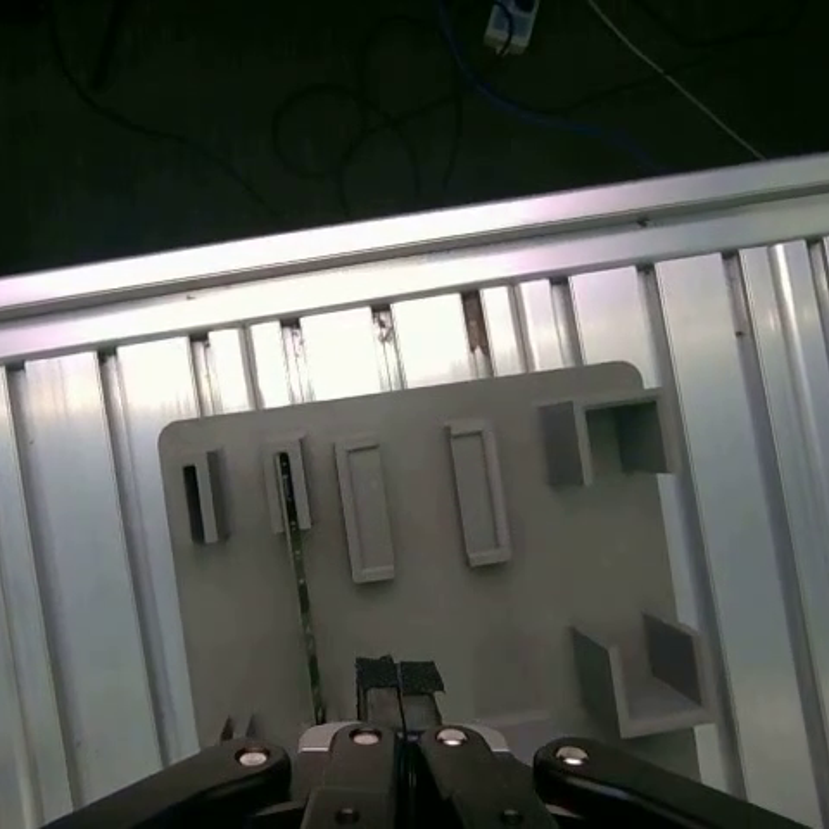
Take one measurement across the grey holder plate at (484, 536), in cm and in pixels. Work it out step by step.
True size ~ 20.5 cm
Opposite edges: (183, 608), (664, 544)
Apparent size = sqrt((664 - 183)**2 + (608 - 544)**2) = 485 px
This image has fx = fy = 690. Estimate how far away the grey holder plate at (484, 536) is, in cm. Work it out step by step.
Distance = focal length * true size / apparent size = 690 * 20.5 / 485 = 29.2 cm
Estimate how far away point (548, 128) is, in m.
1.151
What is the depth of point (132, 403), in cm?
29.3
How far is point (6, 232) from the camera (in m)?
1.116
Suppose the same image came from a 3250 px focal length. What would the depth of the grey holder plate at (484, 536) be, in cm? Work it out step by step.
Distance = focal length * true size / apparent size = 3250 * 20.5 / 485 = 137.4 cm
